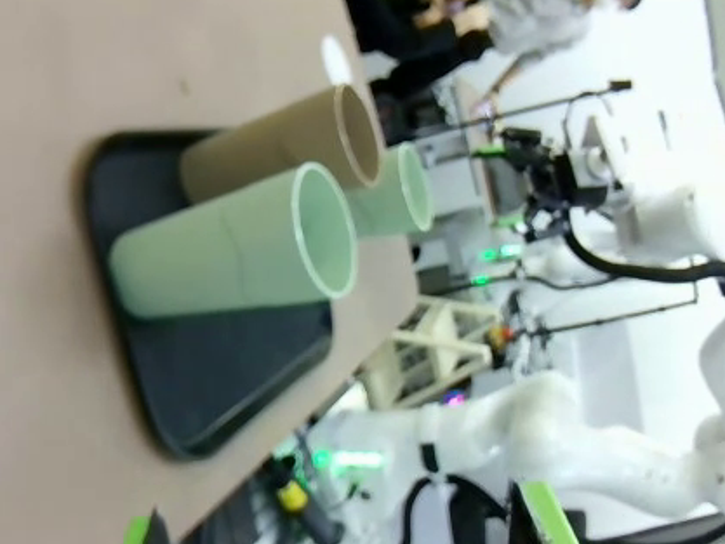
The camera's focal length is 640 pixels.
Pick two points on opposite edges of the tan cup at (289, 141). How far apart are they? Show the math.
Real size: about 16.9 cm
Endpoints: (185, 151), (379, 133)
Apparent size = sqrt((379 - 185)^2 + (151 - 133)^2) = 195 px
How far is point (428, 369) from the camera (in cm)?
223.9
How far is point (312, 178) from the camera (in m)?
0.417
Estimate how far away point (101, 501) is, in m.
0.394
